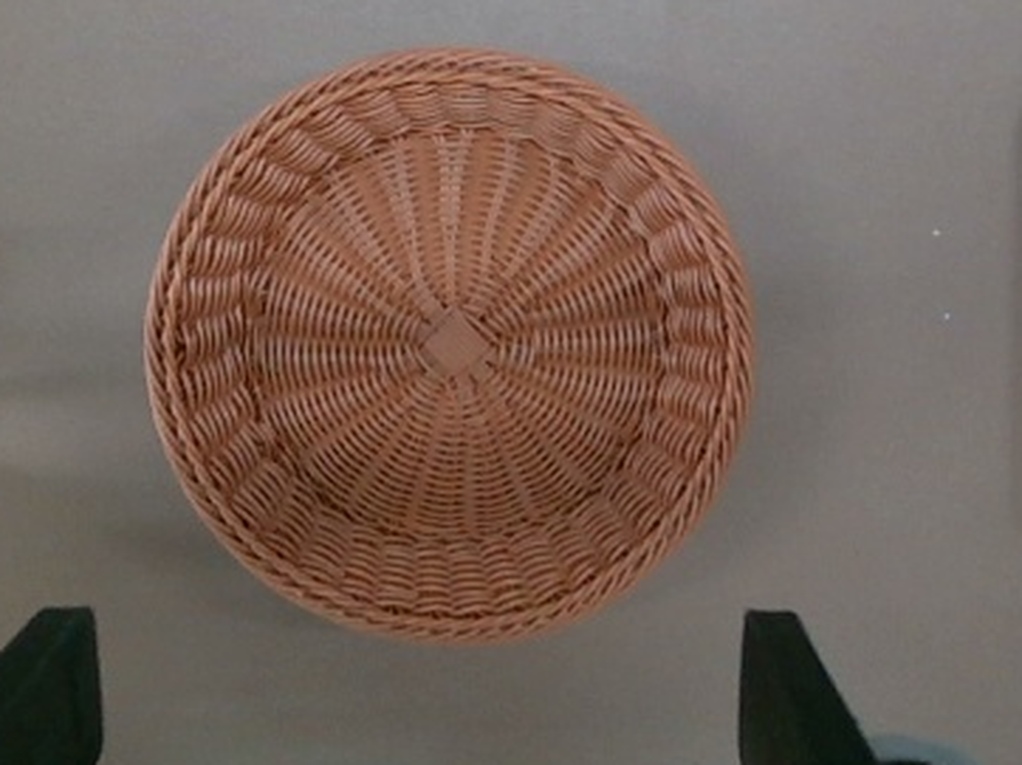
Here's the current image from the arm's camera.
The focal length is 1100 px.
Is the breadth of the basket at <450, 331> smaller than 10 cm?
Answer: Nope
How far is the basket at <450, 331> from where the picture was taken, in cm? Reply in plain English.
Answer: 57.2 cm from the camera.
